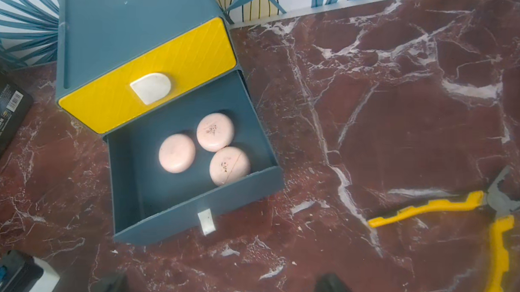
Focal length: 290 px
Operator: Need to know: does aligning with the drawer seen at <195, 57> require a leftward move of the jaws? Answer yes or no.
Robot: yes
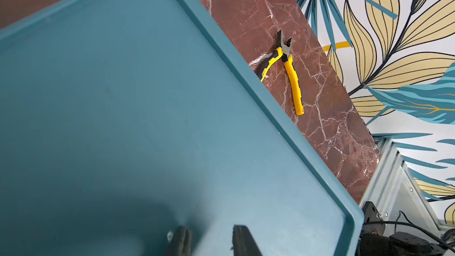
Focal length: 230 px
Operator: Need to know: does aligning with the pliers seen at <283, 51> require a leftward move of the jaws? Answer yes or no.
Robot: no
